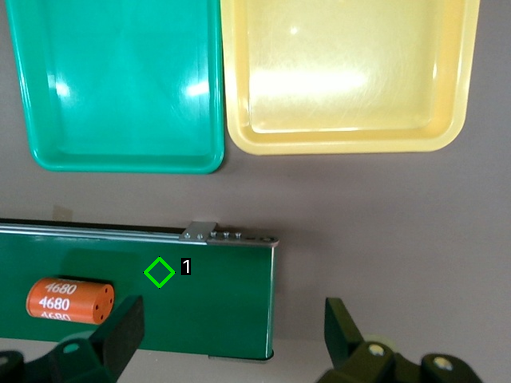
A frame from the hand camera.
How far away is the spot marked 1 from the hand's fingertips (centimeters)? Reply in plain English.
Close to 23.2 cm.
